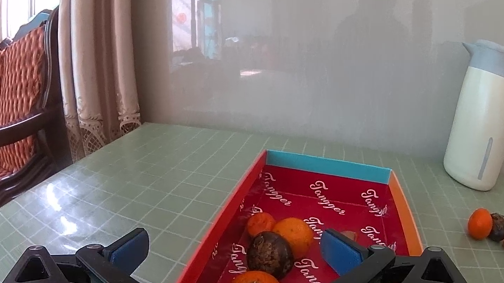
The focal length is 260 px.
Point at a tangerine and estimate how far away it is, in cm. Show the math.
Pixel: (262, 222)
Endpoints: (246, 228), (273, 218)
Apparent span = sqrt((273 - 246)^2 + (228 - 218)^2) = 29 px
Actual span: about 2.9 cm
Distance from the camera = focal length * actual span / apparent span = 260 * 2.9 / 29 = 26.0 cm
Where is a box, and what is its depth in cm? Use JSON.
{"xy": [338, 195], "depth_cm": 31.7}
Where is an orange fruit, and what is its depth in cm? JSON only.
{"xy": [299, 234], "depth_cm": 22.0}
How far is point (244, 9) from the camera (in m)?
0.49
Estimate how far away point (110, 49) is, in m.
0.56
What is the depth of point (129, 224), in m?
0.28
